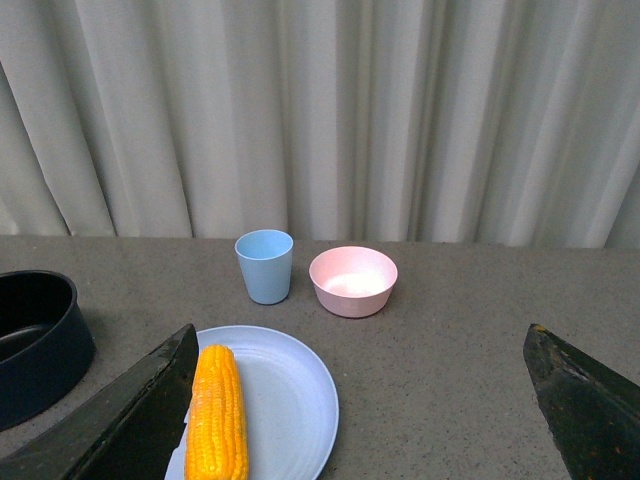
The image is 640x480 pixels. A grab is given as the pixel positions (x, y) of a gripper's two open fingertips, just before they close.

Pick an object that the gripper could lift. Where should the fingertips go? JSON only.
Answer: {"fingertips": [[232, 274], [297, 272]]}

